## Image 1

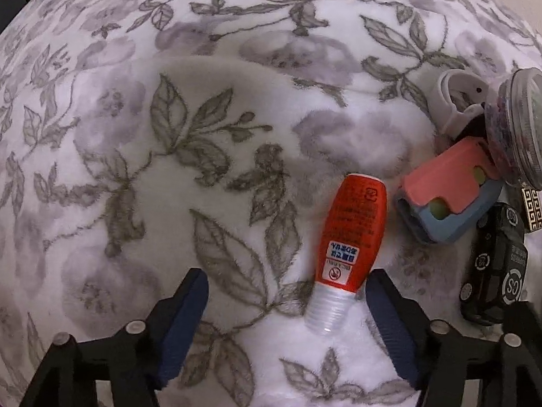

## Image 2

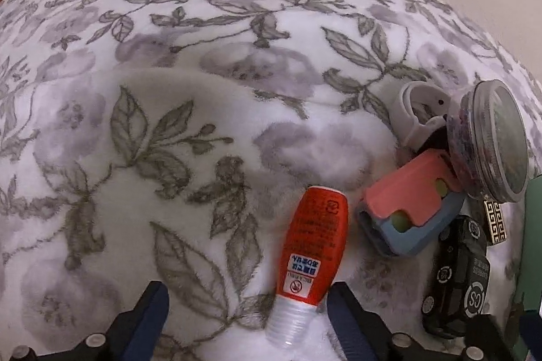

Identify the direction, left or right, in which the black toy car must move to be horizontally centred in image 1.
left
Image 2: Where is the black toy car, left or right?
right
